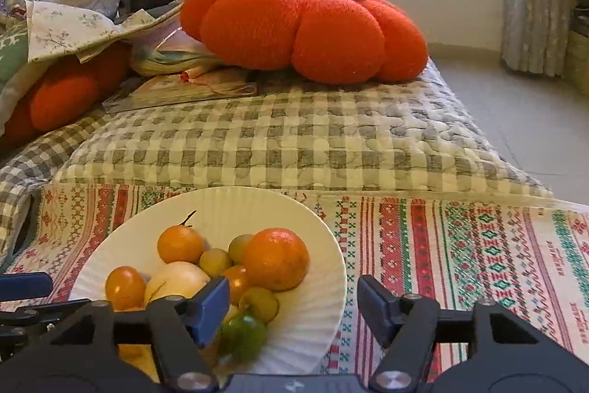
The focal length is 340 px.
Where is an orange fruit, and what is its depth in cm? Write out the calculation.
Position in the image: (277, 256)
Opposite edges: (246, 250), (307, 268)
Apparent size = √((307 − 246)² + (268 − 250)²) = 64 px
Physical size ≈ 4.2 cm
Depth = focal length × physical size ÷ apparent size = 340 × 4.2 ÷ 64 = 22.3 cm
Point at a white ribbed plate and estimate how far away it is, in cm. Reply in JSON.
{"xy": [301, 332], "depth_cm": 19.7}
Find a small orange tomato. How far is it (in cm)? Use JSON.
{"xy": [125, 285], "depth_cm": 22.2}
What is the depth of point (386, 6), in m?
0.410
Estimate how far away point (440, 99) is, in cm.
37.7
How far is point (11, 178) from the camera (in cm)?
33.9
